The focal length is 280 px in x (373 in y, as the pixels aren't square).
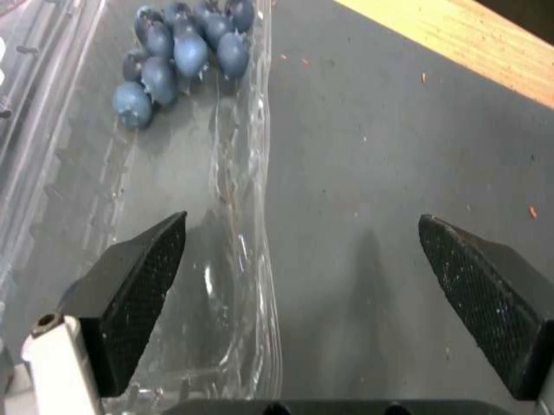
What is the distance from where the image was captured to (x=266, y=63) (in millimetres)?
196

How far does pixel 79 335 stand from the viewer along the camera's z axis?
67mm

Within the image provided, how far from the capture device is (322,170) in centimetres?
16.3

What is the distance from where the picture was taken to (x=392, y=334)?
0.131 m

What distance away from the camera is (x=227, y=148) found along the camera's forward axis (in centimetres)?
16.3

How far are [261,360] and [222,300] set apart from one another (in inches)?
1.04

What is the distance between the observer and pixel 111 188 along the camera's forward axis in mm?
144

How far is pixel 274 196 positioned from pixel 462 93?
0.524ft

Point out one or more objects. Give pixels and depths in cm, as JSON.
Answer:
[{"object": "blueberries", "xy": [184, 52], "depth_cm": 15.3}]

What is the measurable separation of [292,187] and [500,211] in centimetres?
12.5

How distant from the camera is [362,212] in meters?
0.155

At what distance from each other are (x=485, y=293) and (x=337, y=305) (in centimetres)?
6.2

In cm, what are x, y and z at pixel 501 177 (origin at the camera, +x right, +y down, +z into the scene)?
(14.2, -1.7, 17.7)

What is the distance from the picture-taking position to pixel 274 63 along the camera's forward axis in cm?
19.7

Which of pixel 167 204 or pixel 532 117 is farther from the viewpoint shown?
pixel 532 117

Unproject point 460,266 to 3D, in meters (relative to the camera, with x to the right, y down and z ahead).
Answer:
(0.061, 0.014, 0.094)

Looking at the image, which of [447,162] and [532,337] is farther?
[447,162]

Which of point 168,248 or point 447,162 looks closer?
point 168,248
